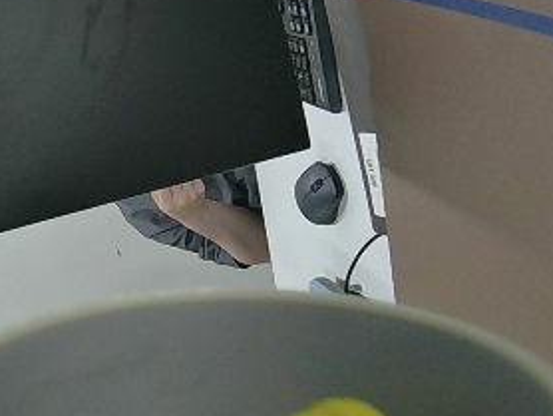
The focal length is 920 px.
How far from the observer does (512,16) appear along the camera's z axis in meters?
0.527

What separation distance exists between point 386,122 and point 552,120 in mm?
205

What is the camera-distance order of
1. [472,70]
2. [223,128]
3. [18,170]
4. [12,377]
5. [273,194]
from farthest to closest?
[273,194]
[223,128]
[18,170]
[472,70]
[12,377]

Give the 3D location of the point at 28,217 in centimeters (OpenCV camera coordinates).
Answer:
(-19.4, 0.8, 70.7)

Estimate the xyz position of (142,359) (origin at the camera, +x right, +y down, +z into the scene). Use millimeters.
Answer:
(-22, 25, 147)

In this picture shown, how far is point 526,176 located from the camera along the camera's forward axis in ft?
1.834

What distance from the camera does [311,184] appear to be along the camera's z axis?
3.795 feet

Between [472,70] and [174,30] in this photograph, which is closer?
[472,70]

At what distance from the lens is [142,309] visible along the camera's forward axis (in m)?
0.147

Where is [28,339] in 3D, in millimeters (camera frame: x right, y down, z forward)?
(-38, 20, 137)

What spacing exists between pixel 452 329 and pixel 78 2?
2.070 ft

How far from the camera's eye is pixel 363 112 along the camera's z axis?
843 mm

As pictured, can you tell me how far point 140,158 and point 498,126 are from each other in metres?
0.293

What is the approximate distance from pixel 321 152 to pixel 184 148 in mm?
443

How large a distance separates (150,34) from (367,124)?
21.8 cm

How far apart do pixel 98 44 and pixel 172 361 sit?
0.610 metres

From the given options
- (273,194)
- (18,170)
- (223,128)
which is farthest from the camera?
(273,194)

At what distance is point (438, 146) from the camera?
2.128 feet

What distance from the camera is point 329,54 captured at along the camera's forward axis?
1038 mm

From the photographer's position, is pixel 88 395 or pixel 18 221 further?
pixel 18 221

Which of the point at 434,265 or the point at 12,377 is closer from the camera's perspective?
the point at 12,377

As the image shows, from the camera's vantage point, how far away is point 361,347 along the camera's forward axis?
0.493ft

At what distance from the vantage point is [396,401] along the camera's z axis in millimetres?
148
